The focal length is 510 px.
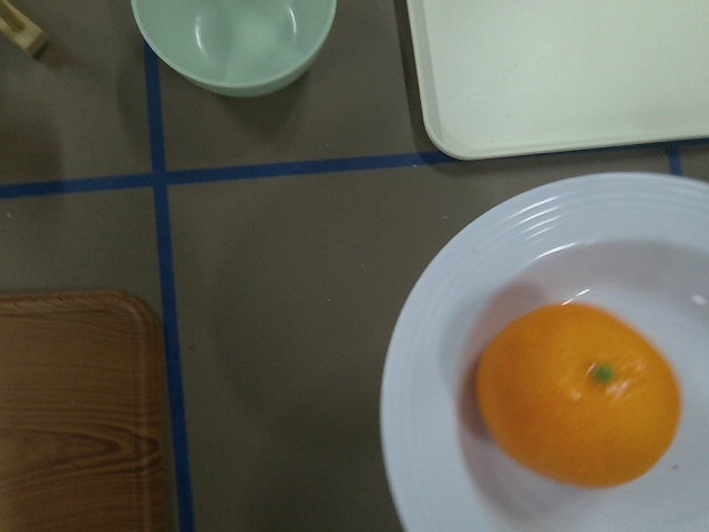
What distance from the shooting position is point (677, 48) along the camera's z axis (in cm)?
41.8

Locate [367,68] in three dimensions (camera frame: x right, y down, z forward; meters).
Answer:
(0.010, -0.154, 0.397)

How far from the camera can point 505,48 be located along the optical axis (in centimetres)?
40.5

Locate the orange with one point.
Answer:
(578, 395)

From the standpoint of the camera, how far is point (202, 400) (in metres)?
0.367

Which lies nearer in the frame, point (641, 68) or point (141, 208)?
point (141, 208)

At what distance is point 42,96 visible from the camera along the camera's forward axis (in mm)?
377

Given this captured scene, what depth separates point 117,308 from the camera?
360 millimetres

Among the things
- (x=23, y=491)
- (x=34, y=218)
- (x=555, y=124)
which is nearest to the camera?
(x=23, y=491)

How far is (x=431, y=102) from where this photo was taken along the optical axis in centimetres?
39.5

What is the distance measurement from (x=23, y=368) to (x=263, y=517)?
7.59 inches

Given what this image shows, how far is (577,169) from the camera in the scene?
15.89 inches

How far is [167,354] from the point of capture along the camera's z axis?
0.366 m

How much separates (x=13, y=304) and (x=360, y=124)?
0.904ft

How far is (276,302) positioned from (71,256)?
0.149 metres

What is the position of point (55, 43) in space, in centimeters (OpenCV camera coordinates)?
(-22.2, -16.7, 38.1)

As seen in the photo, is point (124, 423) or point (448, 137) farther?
point (448, 137)

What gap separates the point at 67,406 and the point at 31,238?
122 mm
